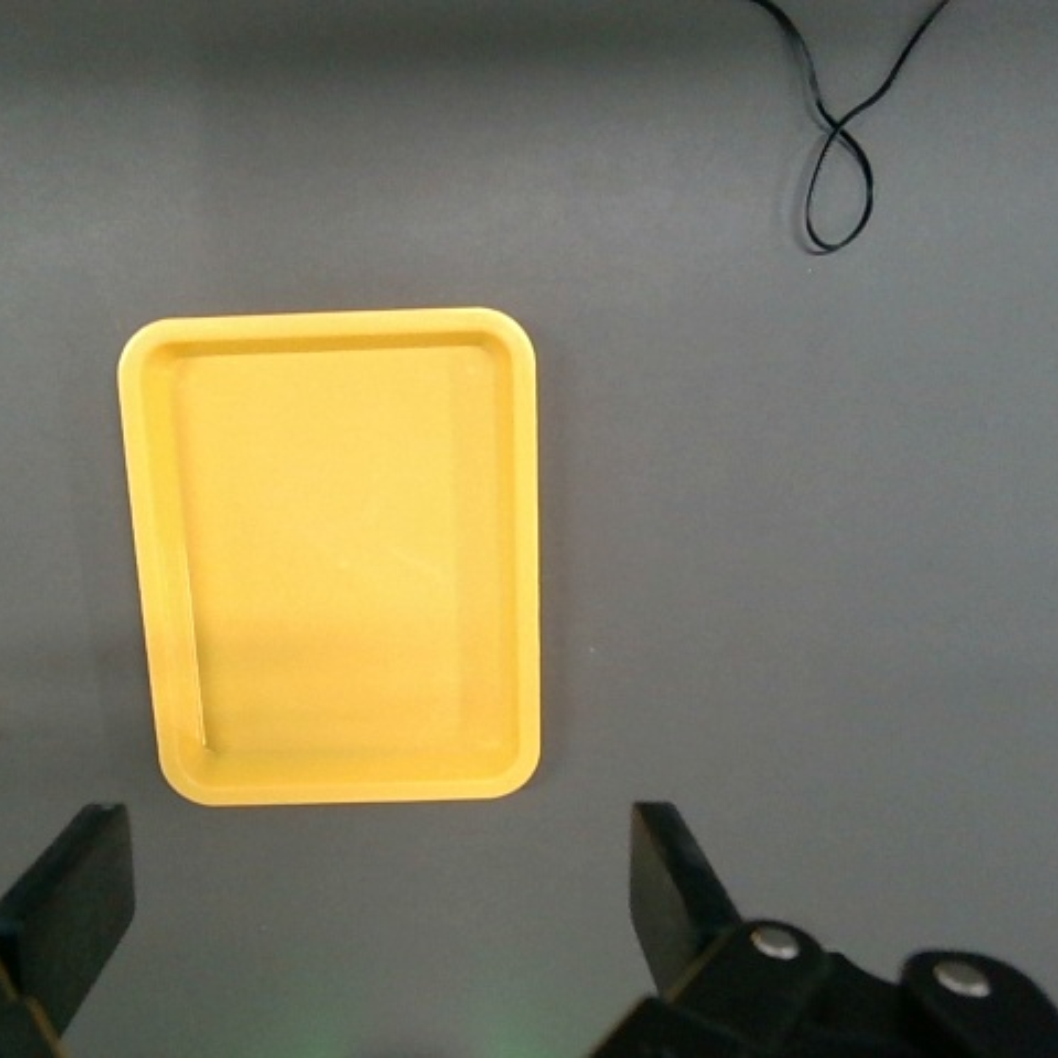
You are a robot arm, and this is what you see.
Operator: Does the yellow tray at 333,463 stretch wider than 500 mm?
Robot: no
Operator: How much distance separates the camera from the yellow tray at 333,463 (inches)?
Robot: Approximately 22.8 in.
